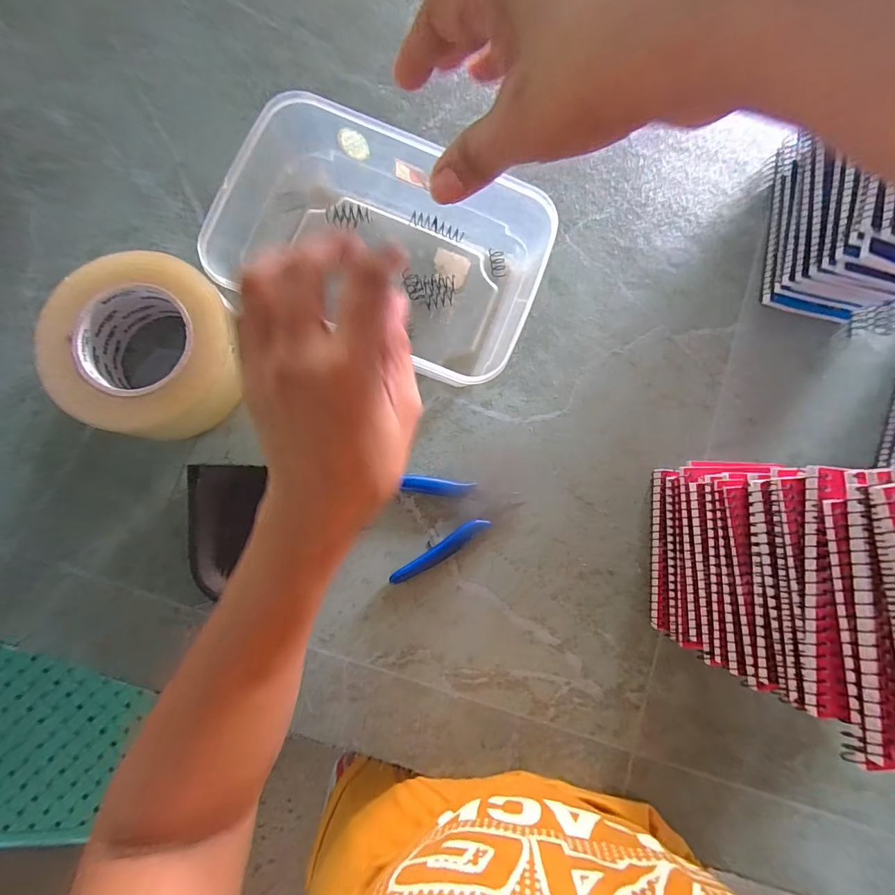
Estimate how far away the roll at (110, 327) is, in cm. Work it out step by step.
Edges: (33, 344), (237, 344)
Real size ≈ 16.0 cm
Size in the image = 237 − 33 = 204 px
Focal length ≈ 440 px
Distance from the camera = focal length × real size / size in the image = 440 × 16.0 / 204 = 34.5 cm
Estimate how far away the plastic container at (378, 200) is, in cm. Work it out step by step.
Edges: (225, 175), (532, 306)
Real size ≈ 27.3 cm
Size in the image = √((532 − 225)² + (306 − 175)²) = 334 px
Distance from the camera = focal length × real size / size in the image = 440 × 27.3 / 334 = 36.0 cm
